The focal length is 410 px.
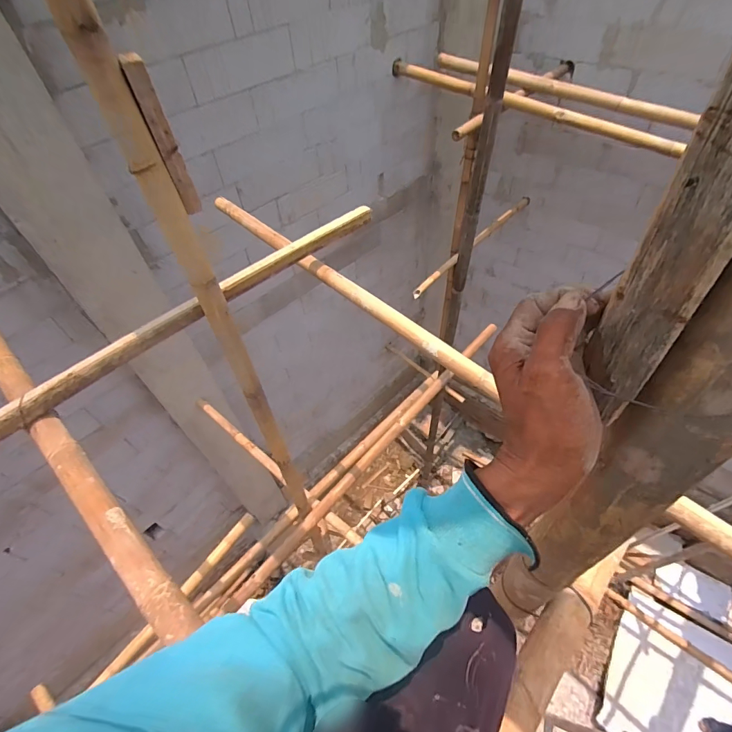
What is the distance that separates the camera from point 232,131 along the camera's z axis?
2019 millimetres

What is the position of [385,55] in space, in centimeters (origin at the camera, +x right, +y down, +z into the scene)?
(11.4, -180.2, 236.9)

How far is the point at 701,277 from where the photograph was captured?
0.650 ft

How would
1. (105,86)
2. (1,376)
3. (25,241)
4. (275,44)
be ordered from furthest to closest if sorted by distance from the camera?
(275,44)
(25,241)
(1,376)
(105,86)

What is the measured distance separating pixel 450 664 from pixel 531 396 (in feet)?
0.953

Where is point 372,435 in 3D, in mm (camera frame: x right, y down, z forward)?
(40, 422, 2477)

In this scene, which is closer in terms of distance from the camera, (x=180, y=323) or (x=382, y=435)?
(x=180, y=323)

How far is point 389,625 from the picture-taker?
27.1 cm

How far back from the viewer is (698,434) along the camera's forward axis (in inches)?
10.07

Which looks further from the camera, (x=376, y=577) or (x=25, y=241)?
(x=25, y=241)

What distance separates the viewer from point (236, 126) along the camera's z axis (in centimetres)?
202.0

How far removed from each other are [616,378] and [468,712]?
32.7cm

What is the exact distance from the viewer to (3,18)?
126.9 centimetres

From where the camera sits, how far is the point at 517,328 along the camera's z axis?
27.5 cm

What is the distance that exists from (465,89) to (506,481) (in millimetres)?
2626

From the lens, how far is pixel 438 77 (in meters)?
2.402

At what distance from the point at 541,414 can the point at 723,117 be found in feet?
0.511

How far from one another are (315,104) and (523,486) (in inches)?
100.69

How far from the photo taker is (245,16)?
5.837ft

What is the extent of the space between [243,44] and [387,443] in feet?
6.832

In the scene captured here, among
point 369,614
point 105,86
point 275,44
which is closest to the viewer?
point 369,614

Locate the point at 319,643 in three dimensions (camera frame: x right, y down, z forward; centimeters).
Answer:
(-3.0, 18.1, 26.6)

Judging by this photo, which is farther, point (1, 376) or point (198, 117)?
point (198, 117)
